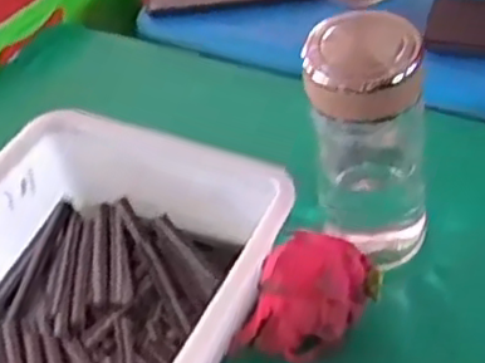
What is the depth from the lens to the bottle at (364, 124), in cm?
53.2
